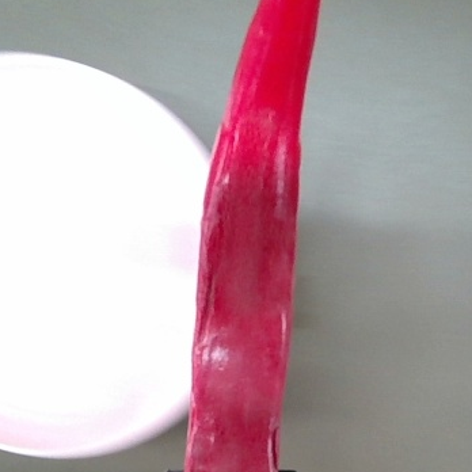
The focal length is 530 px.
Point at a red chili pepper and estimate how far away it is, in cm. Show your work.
Position in the image: (250, 205)
Opposite edges: (198, 286), (292, 293)
Span in pixels = √((292 - 198)² + (293 - 286)²) = 94 px
True span ≈ 2.2 cm
Distance = focal length · true span / span in pixels = 530 · 2.2 / 94 = 12.4 cm
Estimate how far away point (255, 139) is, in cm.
11.2
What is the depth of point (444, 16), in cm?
25.7
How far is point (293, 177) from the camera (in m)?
0.115
